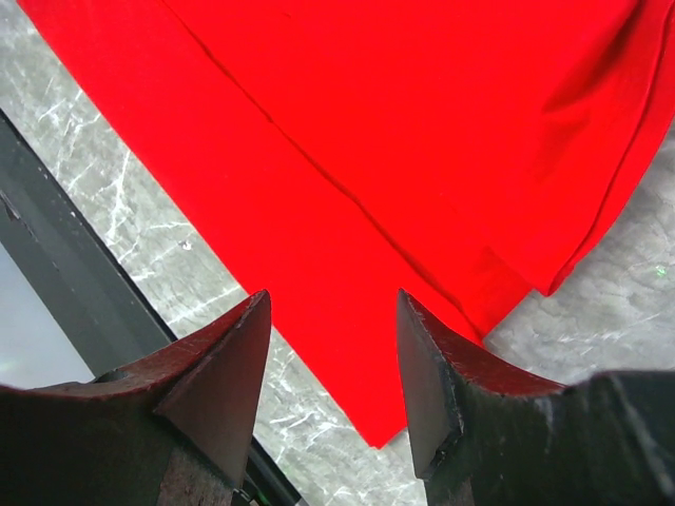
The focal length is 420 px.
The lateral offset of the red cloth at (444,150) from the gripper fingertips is 2 in right.
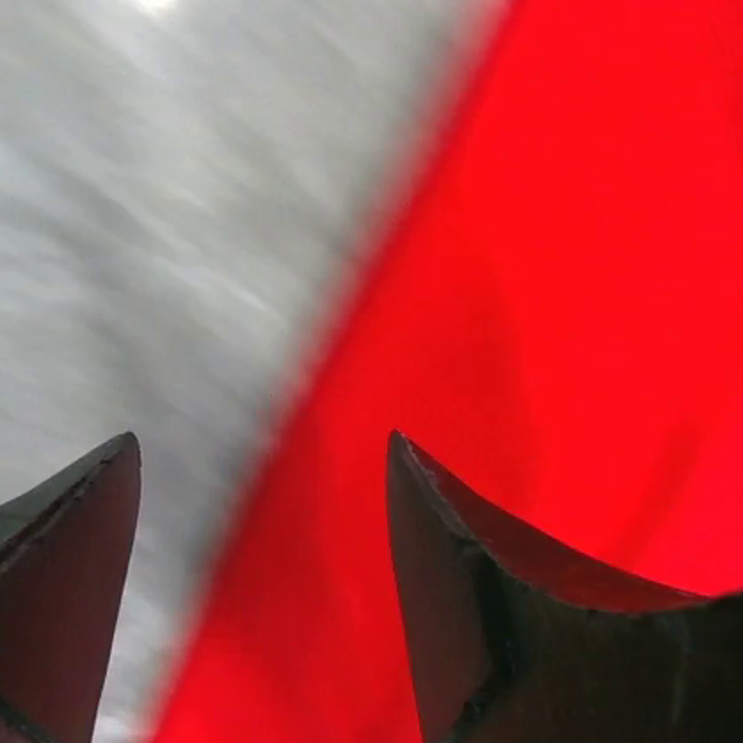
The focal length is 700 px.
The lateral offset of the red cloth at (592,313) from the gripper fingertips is 4 in right.
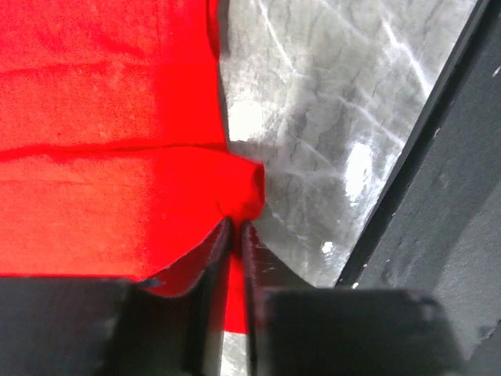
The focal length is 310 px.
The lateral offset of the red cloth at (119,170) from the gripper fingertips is 2 in left.
